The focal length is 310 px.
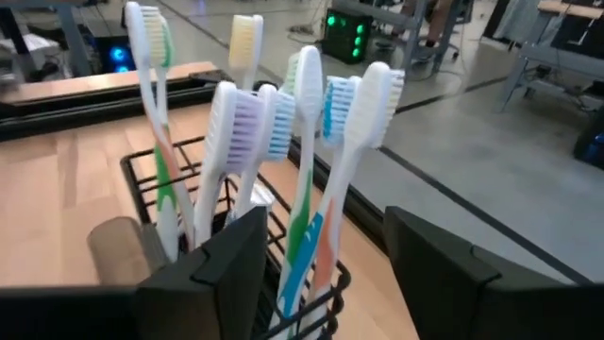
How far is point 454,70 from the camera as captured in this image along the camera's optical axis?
3363 millimetres

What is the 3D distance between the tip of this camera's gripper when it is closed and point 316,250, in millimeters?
36

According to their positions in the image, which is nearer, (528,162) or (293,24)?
(528,162)

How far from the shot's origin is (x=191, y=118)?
1.474ft

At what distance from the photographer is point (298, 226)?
0.144 meters

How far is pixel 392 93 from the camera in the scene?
0.110 meters

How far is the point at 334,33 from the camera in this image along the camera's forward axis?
10.462 ft

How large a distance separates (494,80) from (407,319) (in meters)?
3.720

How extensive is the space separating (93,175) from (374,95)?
342 millimetres

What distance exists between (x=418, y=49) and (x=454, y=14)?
18.08 inches

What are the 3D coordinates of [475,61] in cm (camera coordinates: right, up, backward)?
(211.8, 128.0, -367.8)

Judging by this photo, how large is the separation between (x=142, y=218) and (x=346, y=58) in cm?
329.1

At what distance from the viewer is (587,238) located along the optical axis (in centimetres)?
147.6

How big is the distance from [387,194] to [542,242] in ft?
2.424

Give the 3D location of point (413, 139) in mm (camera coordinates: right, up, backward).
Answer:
(778, 194, -2096)

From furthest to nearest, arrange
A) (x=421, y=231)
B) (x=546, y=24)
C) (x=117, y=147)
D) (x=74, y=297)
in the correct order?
1. (x=546, y=24)
2. (x=117, y=147)
3. (x=421, y=231)
4. (x=74, y=297)

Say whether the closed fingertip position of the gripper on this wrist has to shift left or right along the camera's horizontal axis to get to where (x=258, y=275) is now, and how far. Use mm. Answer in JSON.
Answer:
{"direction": "left", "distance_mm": 23}

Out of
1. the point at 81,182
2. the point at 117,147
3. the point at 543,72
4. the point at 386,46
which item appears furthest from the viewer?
the point at 386,46

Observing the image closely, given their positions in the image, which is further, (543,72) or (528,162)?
(543,72)

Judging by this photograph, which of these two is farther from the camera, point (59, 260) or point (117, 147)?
point (117, 147)

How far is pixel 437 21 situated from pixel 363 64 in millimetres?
843

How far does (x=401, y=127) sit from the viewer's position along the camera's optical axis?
7.318ft

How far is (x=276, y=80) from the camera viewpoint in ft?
8.878

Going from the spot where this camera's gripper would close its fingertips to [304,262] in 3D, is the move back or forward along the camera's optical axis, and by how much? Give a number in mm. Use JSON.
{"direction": "forward", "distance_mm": 34}

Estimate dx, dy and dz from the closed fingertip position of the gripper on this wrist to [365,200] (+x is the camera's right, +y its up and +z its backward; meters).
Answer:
(0.054, -0.014, -0.193)

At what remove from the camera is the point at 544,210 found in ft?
5.304

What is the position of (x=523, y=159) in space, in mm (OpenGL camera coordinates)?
(1476, 55, -2007)
